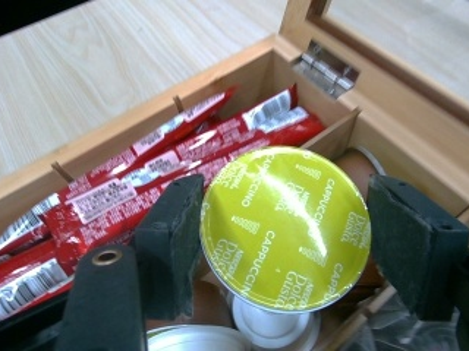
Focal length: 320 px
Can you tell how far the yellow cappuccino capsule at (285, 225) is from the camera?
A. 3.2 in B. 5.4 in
A
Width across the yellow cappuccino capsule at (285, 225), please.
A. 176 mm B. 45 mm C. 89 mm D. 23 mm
B
